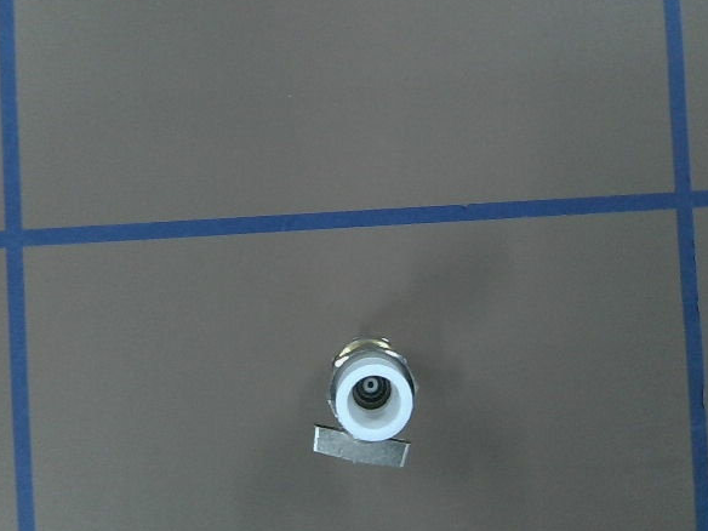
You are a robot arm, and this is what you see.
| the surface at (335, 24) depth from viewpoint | 33.6 cm. |
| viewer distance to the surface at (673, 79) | 33.9 cm. |
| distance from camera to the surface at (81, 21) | 33.4 cm. |
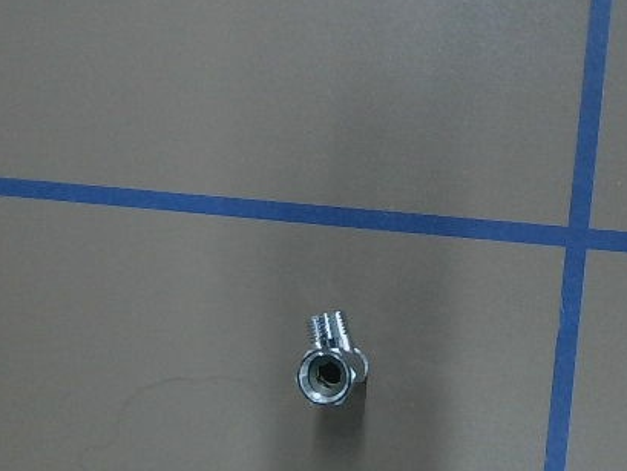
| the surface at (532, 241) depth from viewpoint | 34.1 cm. |
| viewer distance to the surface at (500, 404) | 34.1 cm. |
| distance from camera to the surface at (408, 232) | 35.6 cm. |
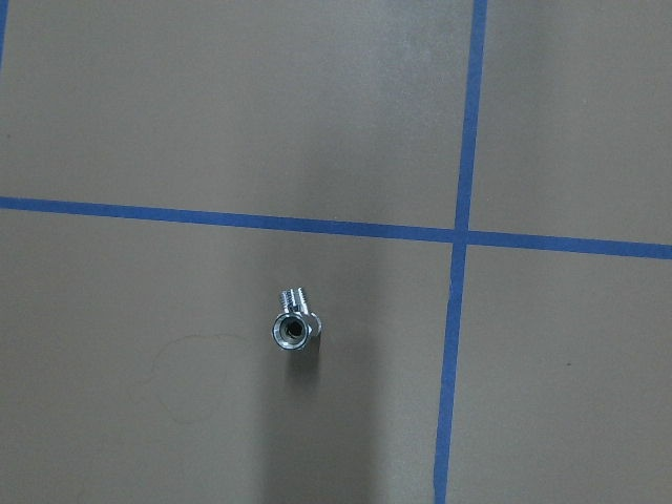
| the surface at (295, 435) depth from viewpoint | 36.6 cm. |
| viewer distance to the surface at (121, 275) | 39.1 cm. |
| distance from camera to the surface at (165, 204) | 38.7 cm. |
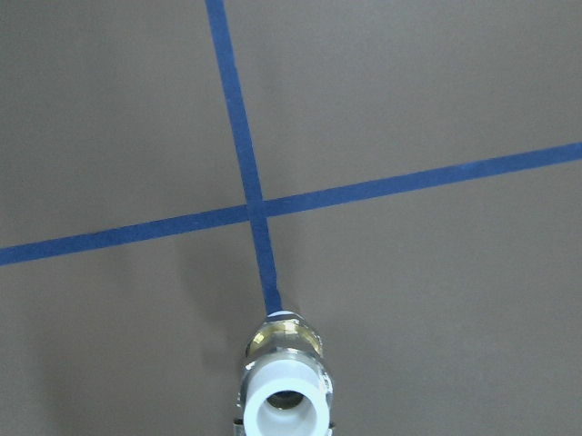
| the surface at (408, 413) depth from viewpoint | 25.5 cm. |
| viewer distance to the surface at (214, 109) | 24.2 cm. |
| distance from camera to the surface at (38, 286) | 24.9 cm. |
